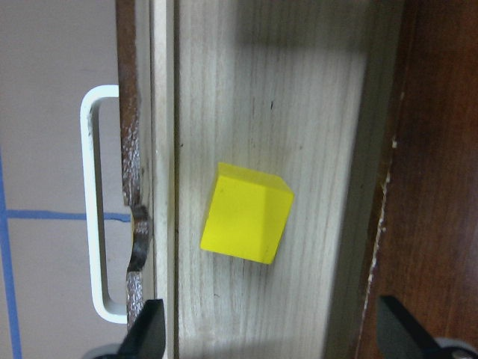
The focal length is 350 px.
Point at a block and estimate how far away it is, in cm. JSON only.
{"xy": [251, 201], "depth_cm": 21.9}
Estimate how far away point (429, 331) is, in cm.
21.8
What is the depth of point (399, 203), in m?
0.19
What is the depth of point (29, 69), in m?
0.35
